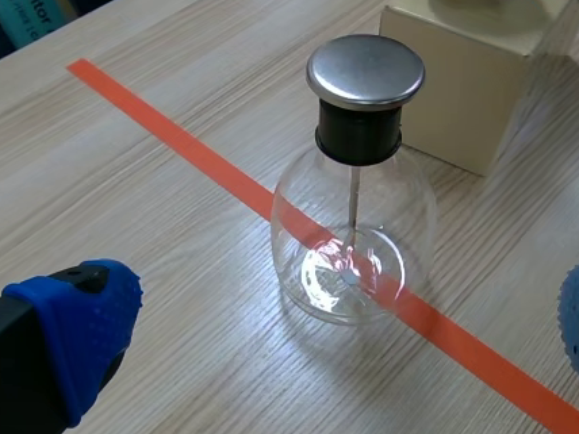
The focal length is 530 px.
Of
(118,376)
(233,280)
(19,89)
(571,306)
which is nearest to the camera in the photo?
(571,306)

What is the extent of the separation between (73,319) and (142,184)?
0.327 meters

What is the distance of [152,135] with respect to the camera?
439 mm

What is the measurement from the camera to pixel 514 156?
1.293ft

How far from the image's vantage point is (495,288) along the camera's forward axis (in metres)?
0.327

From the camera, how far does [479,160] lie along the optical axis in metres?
0.377

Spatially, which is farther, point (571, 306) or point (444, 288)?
point (444, 288)

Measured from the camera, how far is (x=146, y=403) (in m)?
0.300

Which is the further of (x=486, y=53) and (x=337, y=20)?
(x=337, y=20)

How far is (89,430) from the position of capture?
293 mm

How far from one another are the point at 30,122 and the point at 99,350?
0.423 metres

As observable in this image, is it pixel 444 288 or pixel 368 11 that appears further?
pixel 368 11

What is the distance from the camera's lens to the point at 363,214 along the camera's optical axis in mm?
265

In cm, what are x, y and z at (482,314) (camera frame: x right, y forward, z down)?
(11.8, 31.7, 5.9)

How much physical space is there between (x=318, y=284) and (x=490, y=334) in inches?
4.29

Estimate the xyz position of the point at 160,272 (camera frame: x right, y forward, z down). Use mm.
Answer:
(-86, 355, 37)

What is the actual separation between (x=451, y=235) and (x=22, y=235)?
0.302 meters

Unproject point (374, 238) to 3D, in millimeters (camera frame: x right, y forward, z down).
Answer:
(44, 273, 11)

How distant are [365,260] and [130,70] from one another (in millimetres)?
322

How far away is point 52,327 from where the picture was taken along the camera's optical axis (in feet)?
0.280

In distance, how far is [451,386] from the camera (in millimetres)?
290

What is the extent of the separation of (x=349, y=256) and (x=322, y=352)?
6.8 cm

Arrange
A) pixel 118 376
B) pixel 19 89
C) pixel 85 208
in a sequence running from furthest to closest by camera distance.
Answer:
pixel 19 89 > pixel 85 208 > pixel 118 376
